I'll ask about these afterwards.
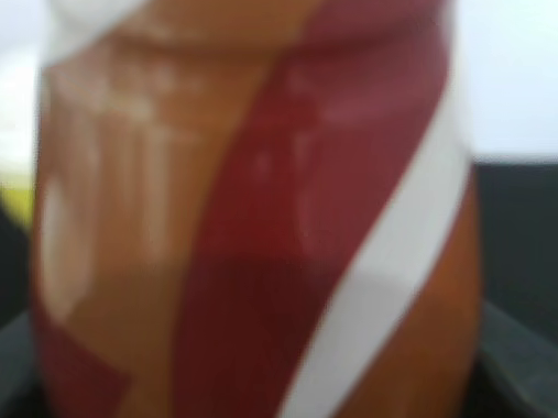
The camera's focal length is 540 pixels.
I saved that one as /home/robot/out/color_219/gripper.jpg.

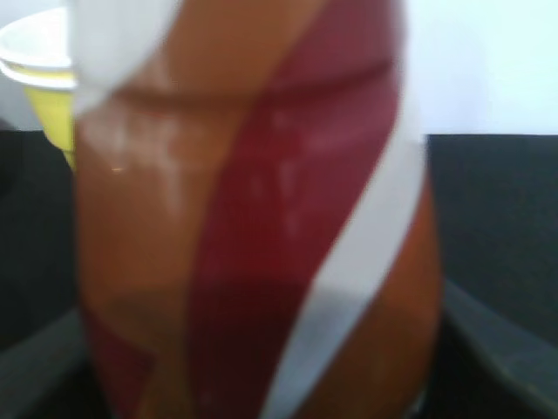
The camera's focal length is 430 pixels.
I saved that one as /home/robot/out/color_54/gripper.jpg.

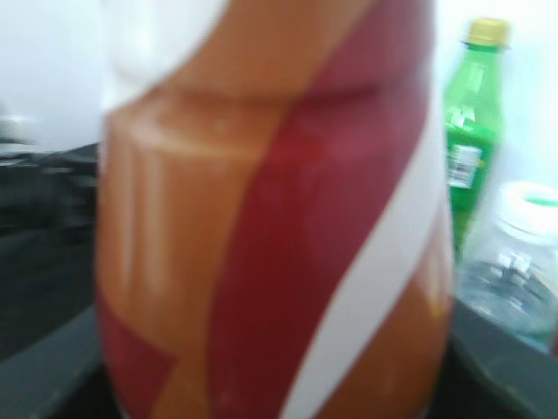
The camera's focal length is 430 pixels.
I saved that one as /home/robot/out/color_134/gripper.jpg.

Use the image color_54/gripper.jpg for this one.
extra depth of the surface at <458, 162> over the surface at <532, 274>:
67 millimeters
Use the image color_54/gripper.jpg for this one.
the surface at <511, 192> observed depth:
231 millimeters
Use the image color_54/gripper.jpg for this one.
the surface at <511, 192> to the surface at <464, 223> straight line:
39 millimeters
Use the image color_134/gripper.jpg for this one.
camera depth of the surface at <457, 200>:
289 millimeters
